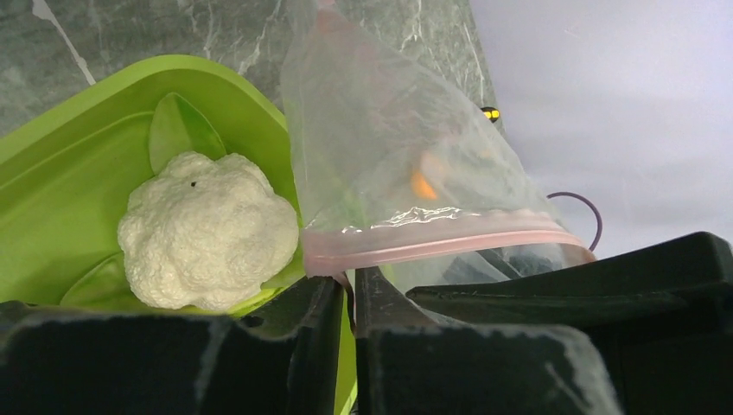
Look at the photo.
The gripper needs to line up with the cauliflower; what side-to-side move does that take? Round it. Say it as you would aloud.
four inches left
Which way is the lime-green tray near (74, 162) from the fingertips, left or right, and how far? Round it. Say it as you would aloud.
seven inches left
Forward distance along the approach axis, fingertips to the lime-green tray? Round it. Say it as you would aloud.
four inches
